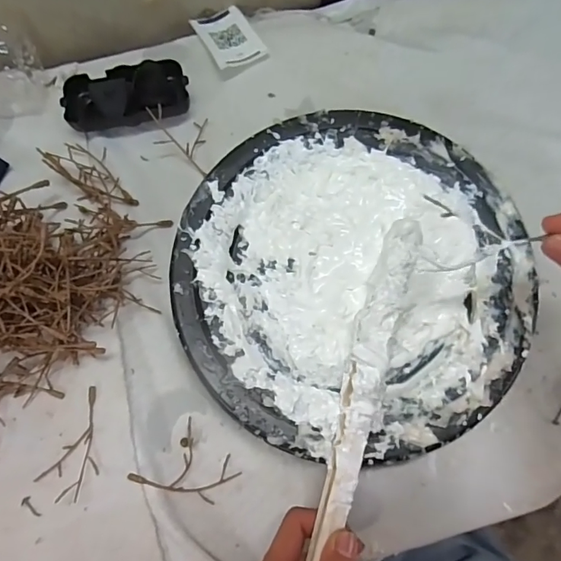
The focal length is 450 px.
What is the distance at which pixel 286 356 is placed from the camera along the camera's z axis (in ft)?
1.13

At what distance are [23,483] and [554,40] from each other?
2.099 feet

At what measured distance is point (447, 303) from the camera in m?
0.35

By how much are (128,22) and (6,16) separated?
10.8 centimetres

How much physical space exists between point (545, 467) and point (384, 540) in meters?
0.14

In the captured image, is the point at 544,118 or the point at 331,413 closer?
the point at 331,413

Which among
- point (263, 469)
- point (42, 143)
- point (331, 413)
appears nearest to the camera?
point (331, 413)

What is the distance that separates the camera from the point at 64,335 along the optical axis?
337mm

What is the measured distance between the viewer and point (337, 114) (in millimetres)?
385

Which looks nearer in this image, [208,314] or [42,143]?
[208,314]

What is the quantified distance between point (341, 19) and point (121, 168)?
27.1 centimetres

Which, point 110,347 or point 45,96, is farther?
point 45,96

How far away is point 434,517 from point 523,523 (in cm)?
84.7

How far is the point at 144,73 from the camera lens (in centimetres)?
40.9

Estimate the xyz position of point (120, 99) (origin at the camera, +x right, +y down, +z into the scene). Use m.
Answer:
(-0.146, -0.164, 0.416)

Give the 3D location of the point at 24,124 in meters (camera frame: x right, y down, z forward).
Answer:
(-0.237, -0.144, 0.423)

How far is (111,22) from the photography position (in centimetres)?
45.5

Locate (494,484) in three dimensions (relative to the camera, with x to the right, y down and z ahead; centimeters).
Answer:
(16.2, 15.5, 34.0)

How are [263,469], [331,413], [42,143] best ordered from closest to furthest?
[331,413]
[263,469]
[42,143]

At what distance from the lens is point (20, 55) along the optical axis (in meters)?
0.40

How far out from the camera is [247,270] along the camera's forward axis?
361mm

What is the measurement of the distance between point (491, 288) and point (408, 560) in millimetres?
280

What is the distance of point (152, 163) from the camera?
418 mm
